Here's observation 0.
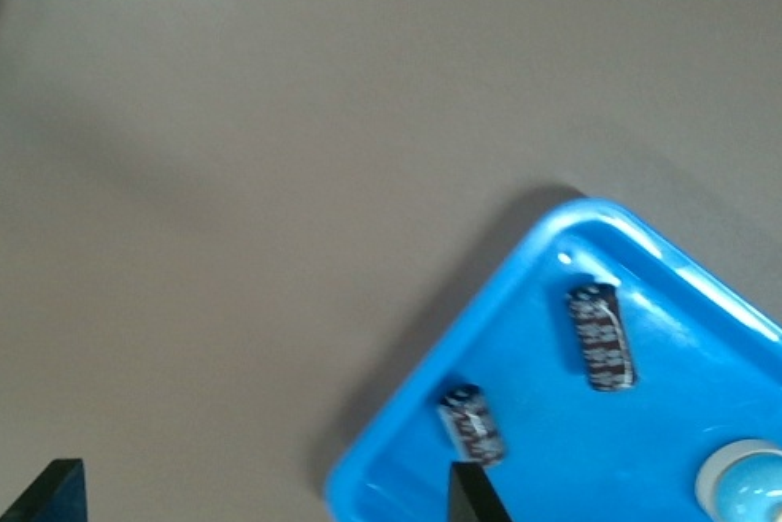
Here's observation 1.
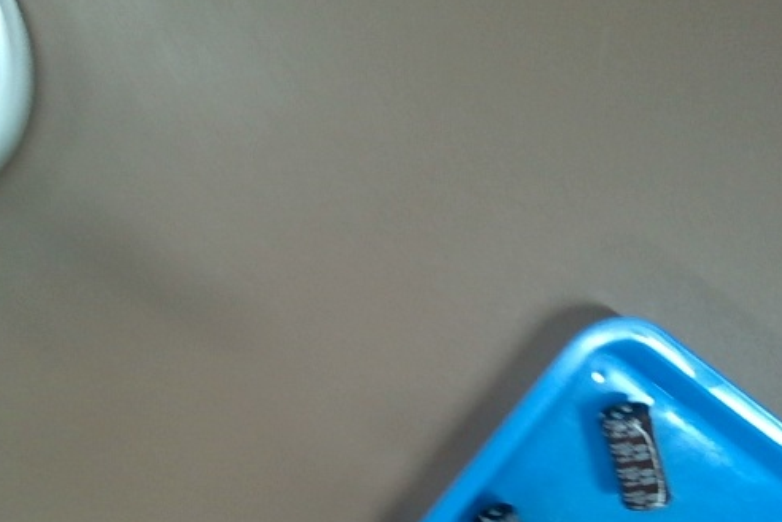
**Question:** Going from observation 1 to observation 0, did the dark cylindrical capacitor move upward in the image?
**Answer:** Yes

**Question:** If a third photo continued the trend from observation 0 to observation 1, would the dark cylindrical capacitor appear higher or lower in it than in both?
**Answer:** Lower

